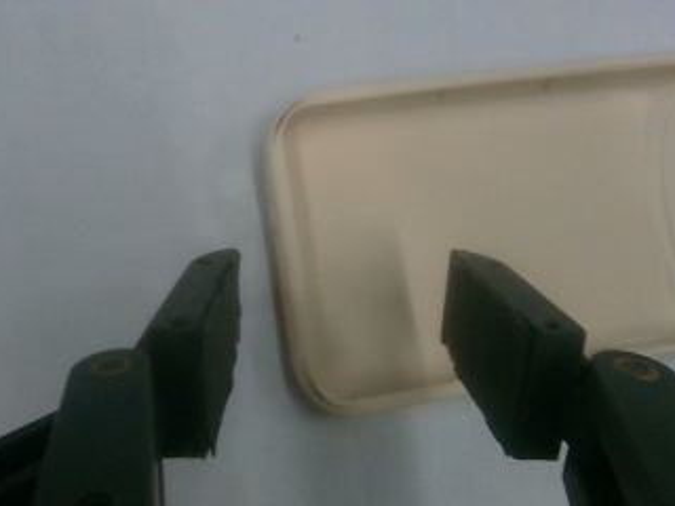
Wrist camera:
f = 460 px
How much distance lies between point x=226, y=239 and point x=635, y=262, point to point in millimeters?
117 mm
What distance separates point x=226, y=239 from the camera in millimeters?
119 mm
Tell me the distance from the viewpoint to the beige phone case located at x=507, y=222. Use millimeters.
132 mm
